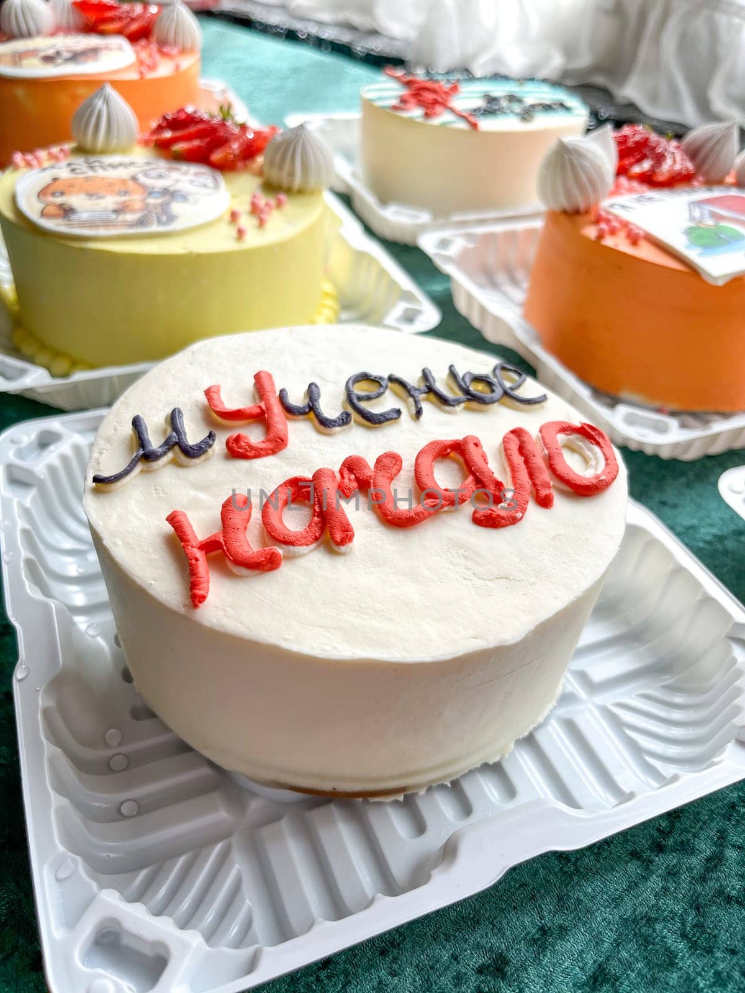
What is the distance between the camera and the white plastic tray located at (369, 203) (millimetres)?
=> Looks like 545 mm.
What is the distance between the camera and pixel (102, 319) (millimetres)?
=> Looks like 423 mm.
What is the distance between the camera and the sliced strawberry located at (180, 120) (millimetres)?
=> Looks like 462 mm.
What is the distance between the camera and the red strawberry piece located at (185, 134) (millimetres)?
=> Looks like 458 mm.
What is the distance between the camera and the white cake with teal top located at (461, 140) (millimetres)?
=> Looks like 522 mm.
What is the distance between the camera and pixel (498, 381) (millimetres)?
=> Looks like 360 mm.
